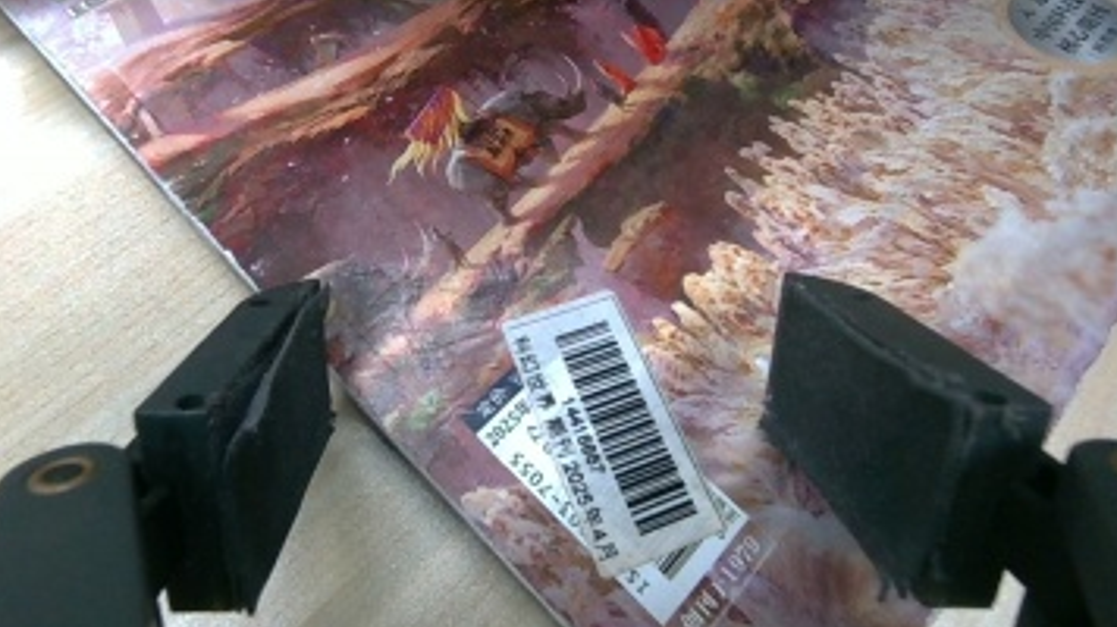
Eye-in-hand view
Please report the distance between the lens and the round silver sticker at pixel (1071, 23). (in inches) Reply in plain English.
The round silver sticker at pixel (1071, 23) has a depth from the camera of 5.9 in.

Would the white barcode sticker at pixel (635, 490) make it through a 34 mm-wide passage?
yes

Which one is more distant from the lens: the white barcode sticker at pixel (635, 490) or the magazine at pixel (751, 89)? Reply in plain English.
Ranking the white barcode sticker at pixel (635, 490) and the magazine at pixel (751, 89) by depth, the farther comes out as the magazine.

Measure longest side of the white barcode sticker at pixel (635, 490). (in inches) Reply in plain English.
Measured along its longest side, the white barcode sticker at pixel (635, 490) is about 1.6 in.

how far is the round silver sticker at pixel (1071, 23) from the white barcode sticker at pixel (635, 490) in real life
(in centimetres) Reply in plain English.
The estimated distance from the round silver sticker at pixel (1071, 23) to the white barcode sticker at pixel (635, 490) is 14.6 cm.

